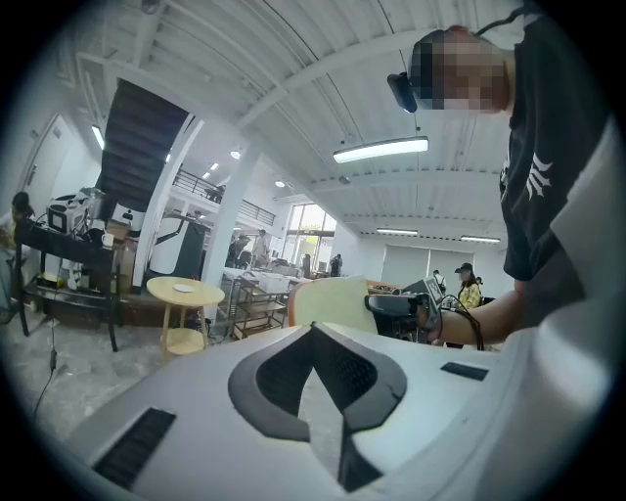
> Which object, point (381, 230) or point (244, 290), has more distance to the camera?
Point (381, 230)
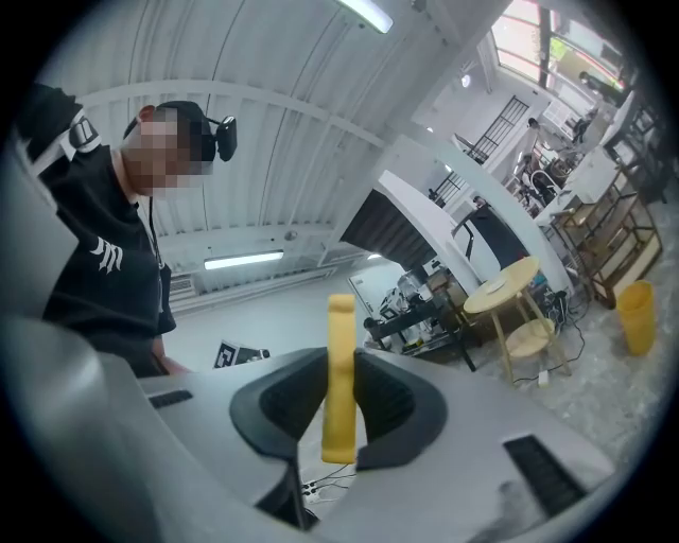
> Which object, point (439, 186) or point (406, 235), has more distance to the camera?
Point (439, 186)
